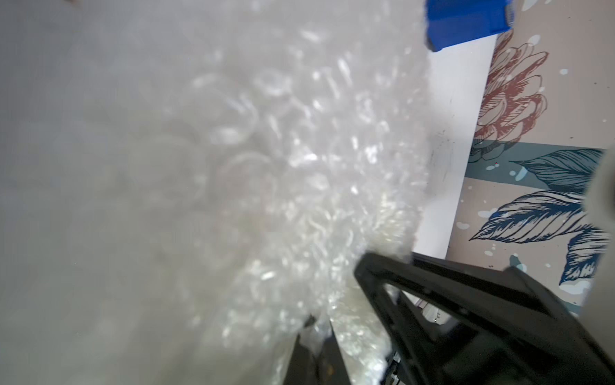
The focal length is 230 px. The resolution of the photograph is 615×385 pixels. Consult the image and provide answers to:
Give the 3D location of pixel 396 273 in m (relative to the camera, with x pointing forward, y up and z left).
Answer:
(0.110, -0.036, -0.043)

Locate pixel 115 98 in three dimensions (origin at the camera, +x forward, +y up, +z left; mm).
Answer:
(74, 28, 60)

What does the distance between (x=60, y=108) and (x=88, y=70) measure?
13mm

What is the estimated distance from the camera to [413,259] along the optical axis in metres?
0.123

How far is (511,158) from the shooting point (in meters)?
0.498

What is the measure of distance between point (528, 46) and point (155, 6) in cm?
68.1

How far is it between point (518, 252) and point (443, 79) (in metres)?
0.446

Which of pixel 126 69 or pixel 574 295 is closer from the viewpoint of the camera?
pixel 126 69

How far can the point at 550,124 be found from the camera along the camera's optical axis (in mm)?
450

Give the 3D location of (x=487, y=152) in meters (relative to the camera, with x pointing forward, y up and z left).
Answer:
(0.529, 0.088, -0.420)

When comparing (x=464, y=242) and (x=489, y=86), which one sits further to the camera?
(x=464, y=242)

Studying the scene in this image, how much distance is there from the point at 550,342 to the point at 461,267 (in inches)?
1.59

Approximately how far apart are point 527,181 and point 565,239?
0.123 m

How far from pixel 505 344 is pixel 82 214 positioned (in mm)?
158

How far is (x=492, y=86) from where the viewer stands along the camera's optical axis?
515 mm

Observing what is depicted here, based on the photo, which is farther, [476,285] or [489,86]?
[489,86]

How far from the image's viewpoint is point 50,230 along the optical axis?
0.071 m

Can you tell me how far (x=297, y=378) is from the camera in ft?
0.208

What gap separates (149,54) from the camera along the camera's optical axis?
77 millimetres

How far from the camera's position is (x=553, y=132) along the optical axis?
44.8cm

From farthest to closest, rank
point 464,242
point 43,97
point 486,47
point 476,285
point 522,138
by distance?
point 464,242, point 522,138, point 486,47, point 476,285, point 43,97

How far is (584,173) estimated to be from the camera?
16.57 inches

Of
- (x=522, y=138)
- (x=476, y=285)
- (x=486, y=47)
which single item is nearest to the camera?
(x=476, y=285)
